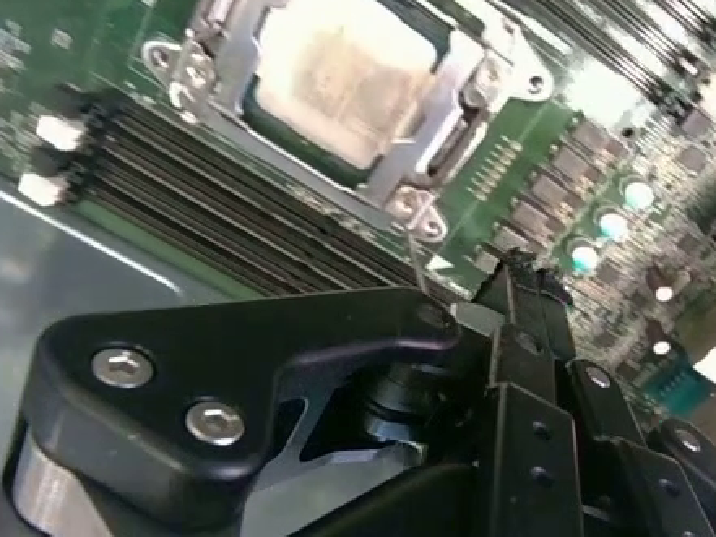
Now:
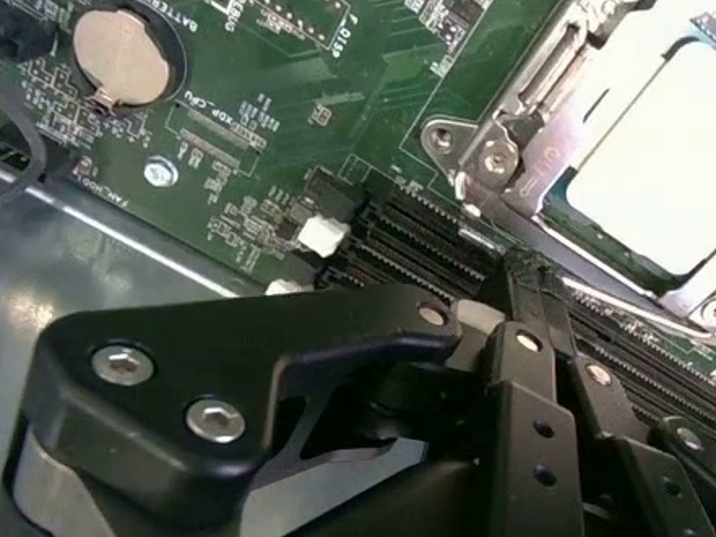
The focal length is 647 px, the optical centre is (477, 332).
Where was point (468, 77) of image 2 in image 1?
[171, 5]
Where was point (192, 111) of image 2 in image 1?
out of view
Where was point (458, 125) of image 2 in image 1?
[172, 47]
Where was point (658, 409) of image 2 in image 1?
hidden
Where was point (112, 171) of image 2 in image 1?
out of view
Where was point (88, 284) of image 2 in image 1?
out of view
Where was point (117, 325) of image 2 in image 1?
on the gripper
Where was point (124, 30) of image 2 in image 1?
out of view
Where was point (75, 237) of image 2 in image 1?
out of view
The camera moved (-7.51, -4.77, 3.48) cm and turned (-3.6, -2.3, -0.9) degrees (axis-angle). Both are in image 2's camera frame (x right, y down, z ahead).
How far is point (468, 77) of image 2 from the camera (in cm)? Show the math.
Match in image 1: (171, 5)
Lens distortion: small
With the camera's turn undone = (171, 5) rotated by (3.6, 2.3, 0.9) degrees = (198, -46)
Disparity in x = 198 - 468 = -270 px
Pixels from centre = 198 - 477 = -279 px
Depth = (focal length * move right - pixels from centre * move ahead) / disparity = (647 * (-7.51) - (-279) * 3.48) / (-270) = (-4858.97 - (-970.92)) / (-270) = -3888.05 / (-270) = 14.4 cm
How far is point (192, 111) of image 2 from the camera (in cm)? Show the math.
Match in image 1: out of view, so can't triangulate
Estimated depth ≈ 14.7 cm
